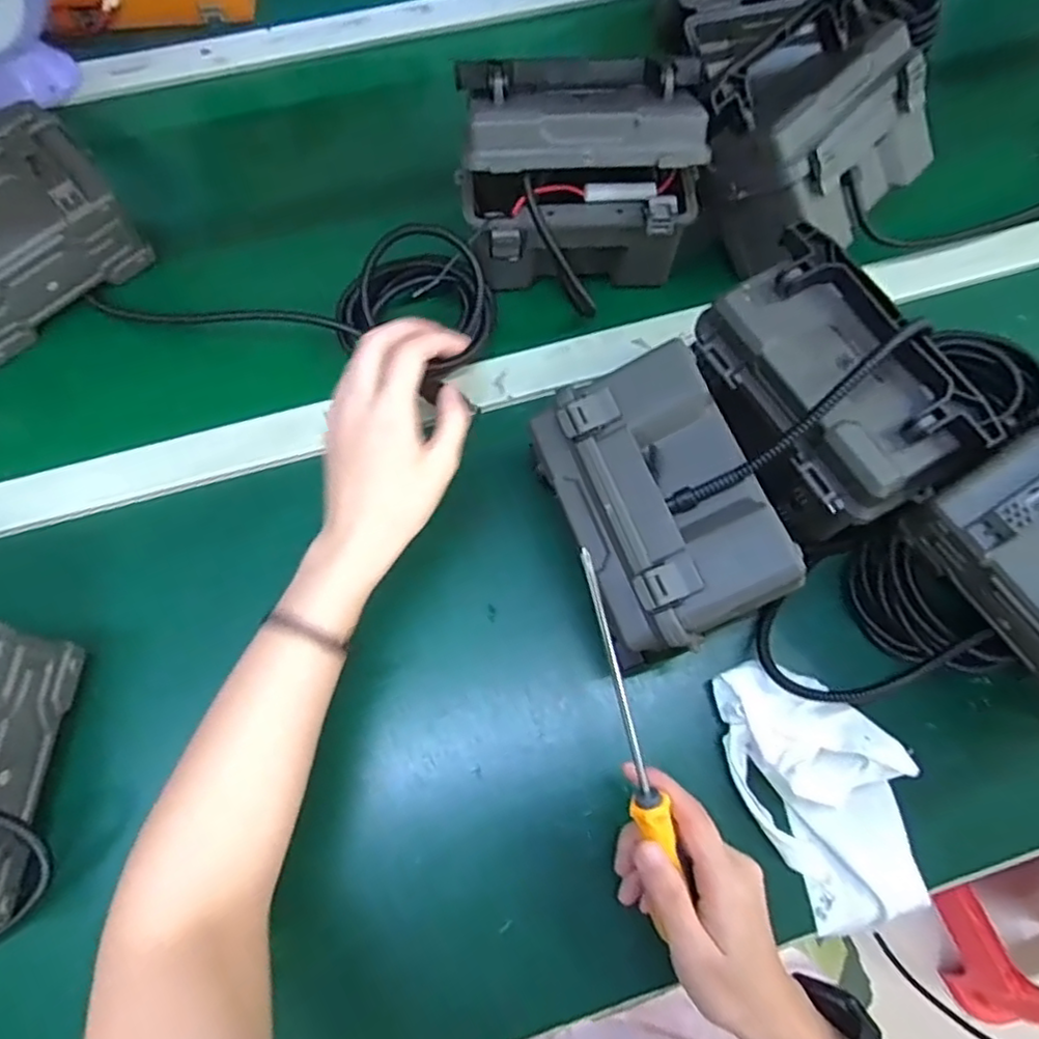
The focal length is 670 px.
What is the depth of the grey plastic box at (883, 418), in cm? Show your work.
Endpoints: (790, 229), (963, 474)
Physical size ≈ 19.3 cm
Size in pixels = √((963 - 790)² + (474 - 229)²) = 300 px
Depth = focal length × physical size / size in pixels = 670 × 19.3 / 300 = 43.1 cm
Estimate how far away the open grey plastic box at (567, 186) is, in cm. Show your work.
Endpoints: (582, 58), (582, 314)
Physical size ≈ 19.6 cm
Size in pixels = 314 - 58 = 256 px
Depth = focal length × physical size / size in pixels = 670 × 19.6 / 256 = 51.3 cm
